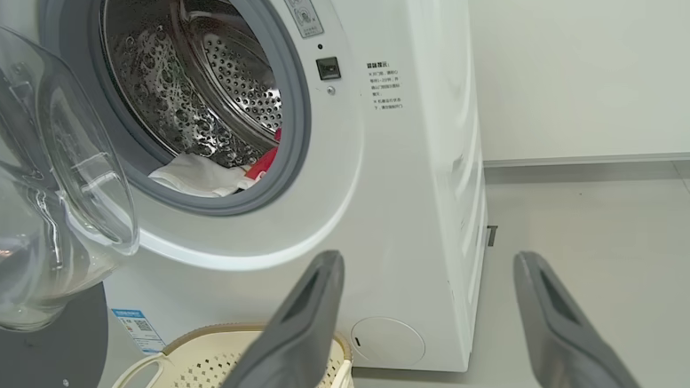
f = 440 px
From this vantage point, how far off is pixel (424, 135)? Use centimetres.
Around 46.2 cm.

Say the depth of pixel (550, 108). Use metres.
Around 0.999 m.

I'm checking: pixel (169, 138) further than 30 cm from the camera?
Yes.

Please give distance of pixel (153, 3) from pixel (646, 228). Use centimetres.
Around 100.1 cm.

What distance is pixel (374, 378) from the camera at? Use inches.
Around 27.3 in.

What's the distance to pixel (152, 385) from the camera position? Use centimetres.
Around 60.6 cm.

